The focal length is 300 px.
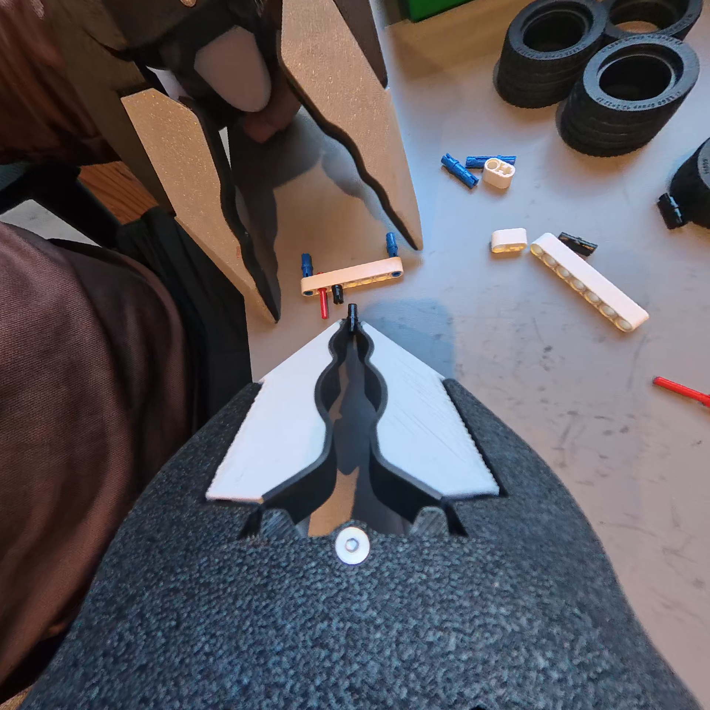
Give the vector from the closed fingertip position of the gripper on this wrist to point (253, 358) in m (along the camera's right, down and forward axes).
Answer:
(-0.056, 0.016, 0.013)

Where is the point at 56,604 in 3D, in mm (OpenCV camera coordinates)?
(-186, 156, 186)

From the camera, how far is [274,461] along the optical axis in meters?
0.071

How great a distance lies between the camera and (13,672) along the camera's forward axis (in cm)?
18.6

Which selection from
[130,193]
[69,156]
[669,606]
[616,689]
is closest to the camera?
[616,689]

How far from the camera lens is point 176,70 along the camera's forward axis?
10.9 cm

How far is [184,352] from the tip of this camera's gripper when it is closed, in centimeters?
18.7

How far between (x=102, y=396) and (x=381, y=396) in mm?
207

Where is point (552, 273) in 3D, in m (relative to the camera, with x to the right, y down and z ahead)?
(0.092, -0.038, 0.139)

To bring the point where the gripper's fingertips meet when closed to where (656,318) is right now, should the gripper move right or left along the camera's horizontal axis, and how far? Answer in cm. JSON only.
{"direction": "right", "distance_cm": 12.7}

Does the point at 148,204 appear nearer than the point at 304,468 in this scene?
No

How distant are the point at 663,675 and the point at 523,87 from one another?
0.217 meters

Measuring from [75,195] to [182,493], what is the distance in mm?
478

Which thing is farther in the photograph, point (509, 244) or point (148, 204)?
point (148, 204)

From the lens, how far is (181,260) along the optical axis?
12.44 inches

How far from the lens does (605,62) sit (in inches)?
5.25

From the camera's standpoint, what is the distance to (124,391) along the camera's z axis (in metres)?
0.213

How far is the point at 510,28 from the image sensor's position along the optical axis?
148 mm

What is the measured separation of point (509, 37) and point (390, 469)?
0.688 feet

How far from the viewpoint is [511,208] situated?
151mm

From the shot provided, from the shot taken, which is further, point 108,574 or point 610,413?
point 610,413

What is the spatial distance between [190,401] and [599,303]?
287mm

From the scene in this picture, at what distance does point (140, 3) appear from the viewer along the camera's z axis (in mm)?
96

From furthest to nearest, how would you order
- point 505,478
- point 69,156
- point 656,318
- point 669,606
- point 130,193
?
point 130,193 → point 69,156 → point 656,318 → point 669,606 → point 505,478

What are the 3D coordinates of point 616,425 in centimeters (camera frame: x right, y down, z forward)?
(10.5, 2.8, 12.0)

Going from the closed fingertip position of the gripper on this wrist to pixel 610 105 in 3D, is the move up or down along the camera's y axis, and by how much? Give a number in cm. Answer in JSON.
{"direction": "up", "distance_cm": 9.2}

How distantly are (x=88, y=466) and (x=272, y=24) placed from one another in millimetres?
254
